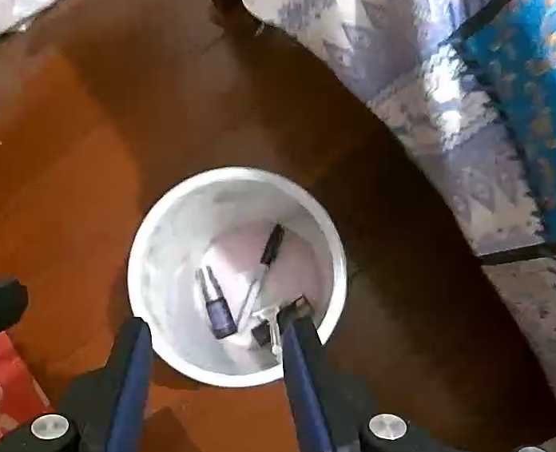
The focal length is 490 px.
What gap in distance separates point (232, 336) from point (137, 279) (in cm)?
18.8

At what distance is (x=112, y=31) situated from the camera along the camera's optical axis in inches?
26.97

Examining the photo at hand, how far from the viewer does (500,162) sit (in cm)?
24.1

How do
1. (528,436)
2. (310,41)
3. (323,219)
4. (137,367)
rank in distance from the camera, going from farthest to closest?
(528,436)
(323,219)
(310,41)
(137,367)

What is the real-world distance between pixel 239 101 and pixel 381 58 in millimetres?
418

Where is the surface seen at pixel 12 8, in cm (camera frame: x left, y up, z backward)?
(41.8, 35.4, -65.4)

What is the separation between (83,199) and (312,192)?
31.3 cm

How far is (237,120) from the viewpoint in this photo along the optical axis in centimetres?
64.5

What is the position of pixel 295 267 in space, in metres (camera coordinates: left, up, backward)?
(-0.020, -0.048, -0.571)

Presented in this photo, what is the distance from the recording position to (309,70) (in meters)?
0.649

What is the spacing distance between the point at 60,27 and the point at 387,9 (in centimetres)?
65.2

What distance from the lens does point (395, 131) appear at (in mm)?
292

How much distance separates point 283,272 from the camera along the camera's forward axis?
572 millimetres

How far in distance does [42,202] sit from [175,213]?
316 mm

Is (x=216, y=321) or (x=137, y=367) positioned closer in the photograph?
(x=137, y=367)

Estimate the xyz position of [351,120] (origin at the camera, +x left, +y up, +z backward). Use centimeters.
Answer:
(-9.9, 13.6, -63.4)

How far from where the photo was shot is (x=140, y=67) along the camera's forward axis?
26.38 inches

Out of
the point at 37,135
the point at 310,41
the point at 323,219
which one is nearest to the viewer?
the point at 310,41

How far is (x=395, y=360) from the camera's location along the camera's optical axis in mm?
579

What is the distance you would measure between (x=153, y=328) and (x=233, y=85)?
374mm

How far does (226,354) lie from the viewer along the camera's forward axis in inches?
21.07

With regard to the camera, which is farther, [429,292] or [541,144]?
[429,292]
